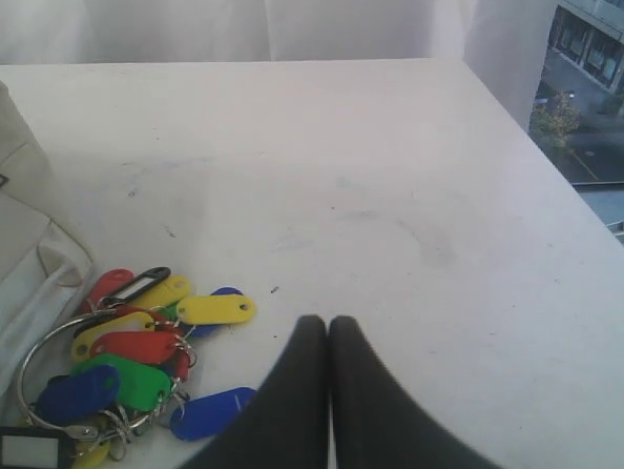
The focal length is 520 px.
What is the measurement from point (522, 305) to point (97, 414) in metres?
0.266

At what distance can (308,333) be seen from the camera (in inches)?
4.22

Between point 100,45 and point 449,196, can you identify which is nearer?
point 449,196

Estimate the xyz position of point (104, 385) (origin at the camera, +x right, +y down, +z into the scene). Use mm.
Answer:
(-106, 77, 271)

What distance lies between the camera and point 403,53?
0.750m

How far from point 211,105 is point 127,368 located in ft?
1.243

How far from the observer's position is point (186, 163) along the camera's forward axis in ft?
1.602

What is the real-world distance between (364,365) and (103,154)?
18.41 inches

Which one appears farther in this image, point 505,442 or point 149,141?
point 149,141

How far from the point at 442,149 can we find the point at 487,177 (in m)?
0.061

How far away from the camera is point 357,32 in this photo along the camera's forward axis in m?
0.730

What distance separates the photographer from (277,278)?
1.198ft

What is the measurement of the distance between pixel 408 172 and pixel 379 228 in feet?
0.311

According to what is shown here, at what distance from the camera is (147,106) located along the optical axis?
0.585 meters

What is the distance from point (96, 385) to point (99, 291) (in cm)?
9.2

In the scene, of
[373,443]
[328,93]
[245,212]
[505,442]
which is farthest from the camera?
[328,93]

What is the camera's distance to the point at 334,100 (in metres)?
0.614

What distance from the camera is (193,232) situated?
405 millimetres

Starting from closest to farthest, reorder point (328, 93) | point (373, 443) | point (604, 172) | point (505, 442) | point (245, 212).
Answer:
point (373, 443) → point (505, 442) → point (245, 212) → point (328, 93) → point (604, 172)

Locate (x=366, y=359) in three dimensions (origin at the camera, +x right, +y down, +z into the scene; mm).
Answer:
(10, 23, 96)

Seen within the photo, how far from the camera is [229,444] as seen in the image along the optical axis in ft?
0.235

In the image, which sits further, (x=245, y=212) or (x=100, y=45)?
(x=100, y=45)

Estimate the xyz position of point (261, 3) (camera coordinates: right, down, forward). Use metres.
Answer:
(-0.070, -0.317, 0.706)
